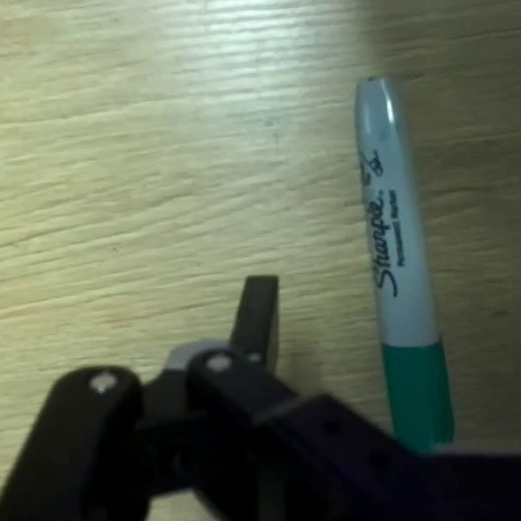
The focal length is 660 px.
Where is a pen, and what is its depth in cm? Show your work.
Pixel: (414, 366)
Edge pixels: (370, 267), (426, 260)
Span in the image = sqrt((426 - 370)^2 + (267 - 260)^2) = 56 px
Physical span: about 1.9 cm
Distance from the camera = focal length * physical span / span in the image = 660 * 1.9 / 56 = 22.4 cm
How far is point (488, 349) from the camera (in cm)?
23.4
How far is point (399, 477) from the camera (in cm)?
8.2
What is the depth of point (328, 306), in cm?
23.2
